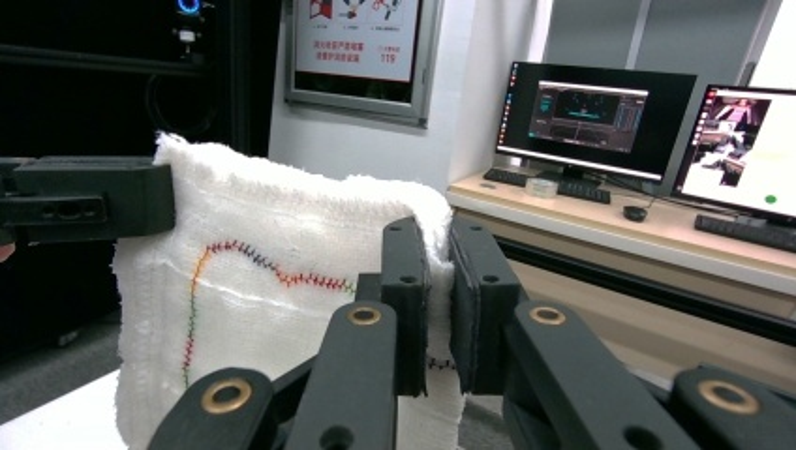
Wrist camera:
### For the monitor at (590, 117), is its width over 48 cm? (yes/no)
No.

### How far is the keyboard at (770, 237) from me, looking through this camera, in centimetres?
110.9 cm.

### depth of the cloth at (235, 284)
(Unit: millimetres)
129 mm.

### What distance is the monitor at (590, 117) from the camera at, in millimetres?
1455 mm.

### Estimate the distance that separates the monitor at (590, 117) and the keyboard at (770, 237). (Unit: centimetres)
63.6 cm.

